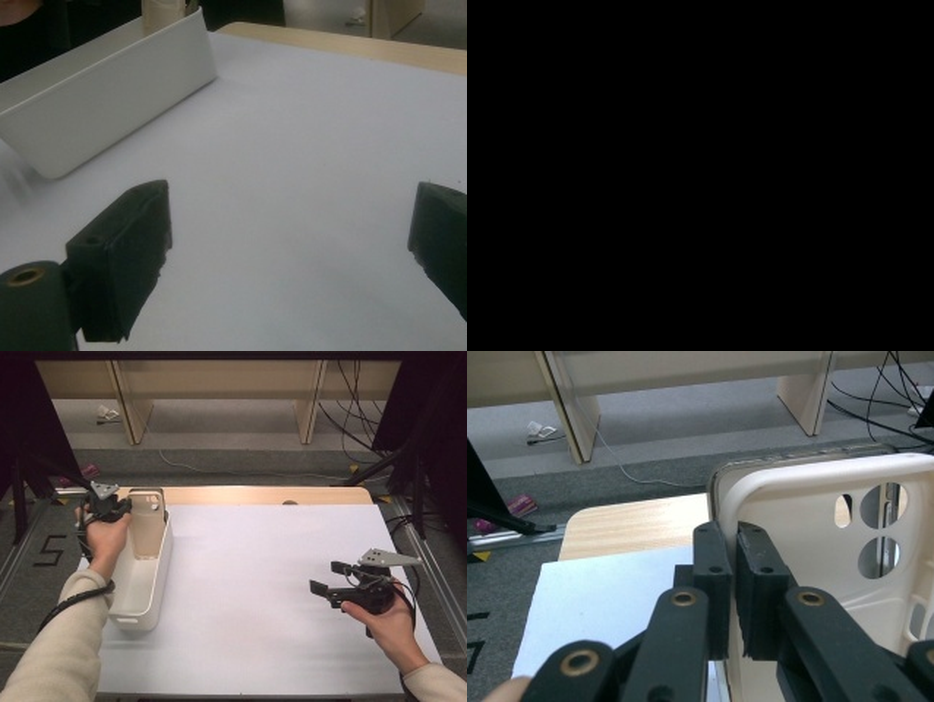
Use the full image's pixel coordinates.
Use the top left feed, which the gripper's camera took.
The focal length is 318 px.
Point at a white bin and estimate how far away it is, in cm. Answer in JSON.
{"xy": [96, 87], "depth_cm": 35.0}
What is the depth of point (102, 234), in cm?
6.6
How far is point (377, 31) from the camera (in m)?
1.770
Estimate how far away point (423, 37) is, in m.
1.814
